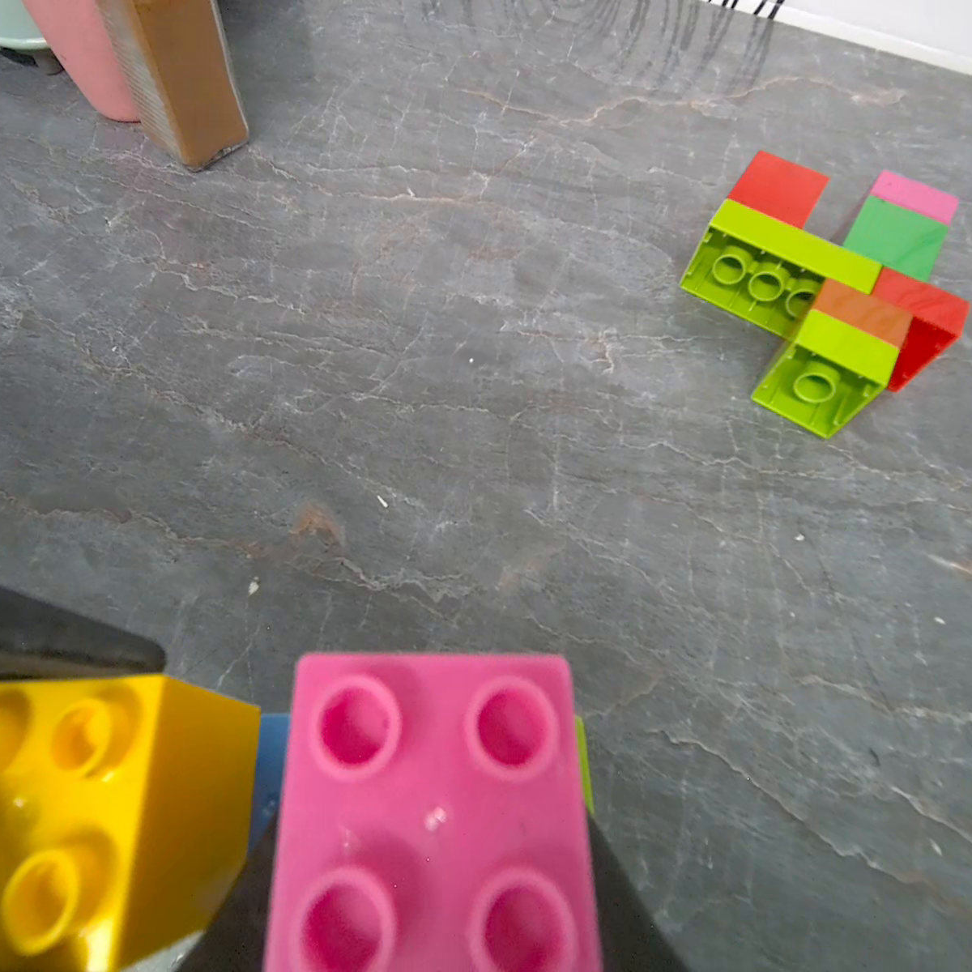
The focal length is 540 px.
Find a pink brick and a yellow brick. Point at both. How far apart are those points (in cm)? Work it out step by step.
Pink brick: at (434, 868), depth: about 5.2 cm
Yellow brick: at (78, 848), depth: about 6.7 cm
Offset in the image plane: about 4.4 cm
Depth offset = 6.7 - 5.2 = 1.5 cm
Total distance = sqrt(offset in the image plane^2 + depth offset^2) = sqrt(4.4^2 + 1.5^2) = 4.6 cm
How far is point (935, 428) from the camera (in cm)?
21.5
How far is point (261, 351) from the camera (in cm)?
23.4
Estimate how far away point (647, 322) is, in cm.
24.0
